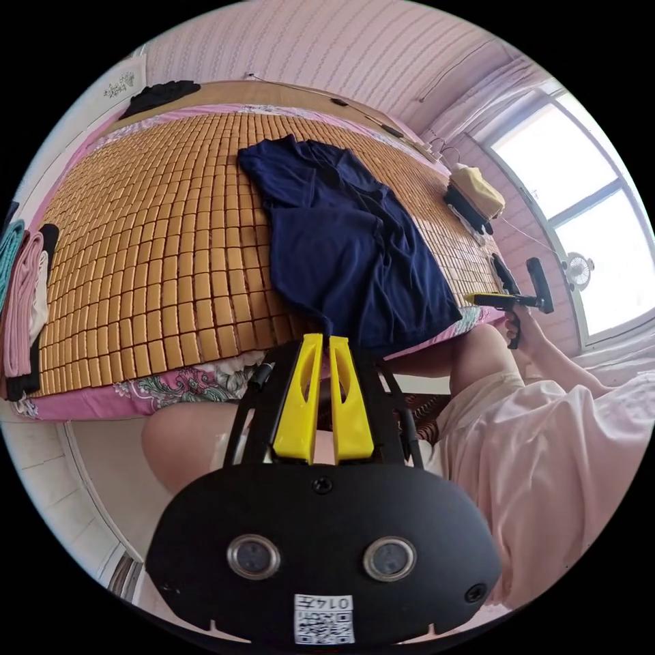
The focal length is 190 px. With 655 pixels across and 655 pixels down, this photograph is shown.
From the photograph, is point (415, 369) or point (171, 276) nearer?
point (171, 276)

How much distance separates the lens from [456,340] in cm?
47.2

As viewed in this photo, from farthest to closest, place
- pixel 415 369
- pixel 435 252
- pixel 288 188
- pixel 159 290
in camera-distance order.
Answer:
pixel 415 369
pixel 435 252
pixel 288 188
pixel 159 290

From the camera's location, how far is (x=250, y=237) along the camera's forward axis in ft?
0.781

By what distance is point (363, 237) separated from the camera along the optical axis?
1.018 feet

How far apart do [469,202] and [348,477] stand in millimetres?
876

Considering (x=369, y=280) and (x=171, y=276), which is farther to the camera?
(x=369, y=280)

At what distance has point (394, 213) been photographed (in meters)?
0.374

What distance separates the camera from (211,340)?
191mm

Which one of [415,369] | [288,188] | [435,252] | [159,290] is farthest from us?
[415,369]

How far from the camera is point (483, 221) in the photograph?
52.4 cm

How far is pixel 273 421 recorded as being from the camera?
0.221 feet

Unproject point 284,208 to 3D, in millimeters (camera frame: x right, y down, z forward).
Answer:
(-73, -203, 265)

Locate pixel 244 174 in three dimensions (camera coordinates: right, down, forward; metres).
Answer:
(-0.157, -0.295, 0.258)

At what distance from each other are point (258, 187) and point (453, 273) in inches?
19.05

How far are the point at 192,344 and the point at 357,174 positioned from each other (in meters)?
0.515

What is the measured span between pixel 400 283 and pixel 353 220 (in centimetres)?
14.1

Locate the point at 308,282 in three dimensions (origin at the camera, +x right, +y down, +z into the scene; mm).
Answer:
(-29, -72, 255)

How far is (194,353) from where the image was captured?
0.595 ft

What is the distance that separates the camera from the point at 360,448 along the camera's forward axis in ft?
0.200

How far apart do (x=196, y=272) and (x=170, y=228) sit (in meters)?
0.097

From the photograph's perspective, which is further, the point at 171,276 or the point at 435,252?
the point at 435,252

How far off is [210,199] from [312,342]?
303mm
